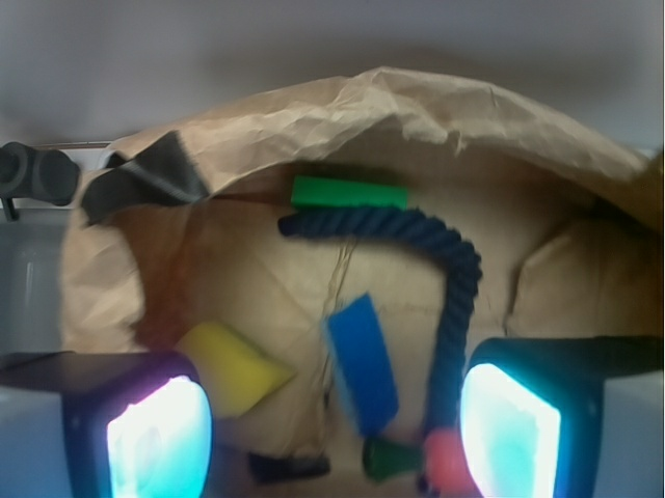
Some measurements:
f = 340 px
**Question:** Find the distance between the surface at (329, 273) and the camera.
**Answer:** approximately 0.209 m

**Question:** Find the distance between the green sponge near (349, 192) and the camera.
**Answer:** approximately 0.181 m

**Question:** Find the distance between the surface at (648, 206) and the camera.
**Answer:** approximately 0.122 m

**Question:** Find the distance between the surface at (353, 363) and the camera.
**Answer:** approximately 0.181 m

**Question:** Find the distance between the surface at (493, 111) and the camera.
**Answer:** approximately 0.106 m

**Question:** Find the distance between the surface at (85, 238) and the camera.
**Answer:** approximately 0.100 m

